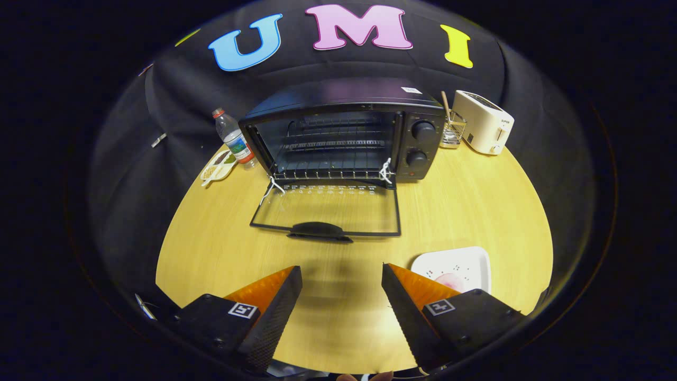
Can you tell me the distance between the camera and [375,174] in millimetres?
322

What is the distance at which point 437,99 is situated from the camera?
1.762 feet

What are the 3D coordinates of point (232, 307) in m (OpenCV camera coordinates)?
(-0.060, 0.069, 0.060)

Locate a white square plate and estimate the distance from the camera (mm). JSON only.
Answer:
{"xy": [455, 268], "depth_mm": 225}

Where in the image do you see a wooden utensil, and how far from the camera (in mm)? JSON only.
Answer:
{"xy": [446, 103], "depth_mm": 368}

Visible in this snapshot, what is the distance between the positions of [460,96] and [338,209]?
55.0 centimetres

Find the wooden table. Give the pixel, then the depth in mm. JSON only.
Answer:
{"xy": [211, 248], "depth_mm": 301}

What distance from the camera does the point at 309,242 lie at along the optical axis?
30.1cm

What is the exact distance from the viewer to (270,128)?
284mm

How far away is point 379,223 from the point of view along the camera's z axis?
1.021 ft

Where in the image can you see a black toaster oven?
(344, 133)

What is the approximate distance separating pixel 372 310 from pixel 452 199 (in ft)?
0.976

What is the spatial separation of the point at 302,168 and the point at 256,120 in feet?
0.487

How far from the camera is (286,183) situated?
0.386 meters

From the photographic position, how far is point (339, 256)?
28.0 cm

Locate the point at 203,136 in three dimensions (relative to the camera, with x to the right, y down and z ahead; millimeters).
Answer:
(-708, -351, 606)

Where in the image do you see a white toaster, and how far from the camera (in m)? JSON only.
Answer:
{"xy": [482, 128], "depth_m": 0.324}

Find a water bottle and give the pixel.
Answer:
(232, 138)

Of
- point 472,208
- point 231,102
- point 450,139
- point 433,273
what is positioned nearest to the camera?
point 433,273

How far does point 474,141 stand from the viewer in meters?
0.385

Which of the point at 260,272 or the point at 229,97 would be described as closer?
the point at 260,272

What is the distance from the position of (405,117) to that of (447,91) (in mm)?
585

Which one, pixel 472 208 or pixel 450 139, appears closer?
pixel 472 208
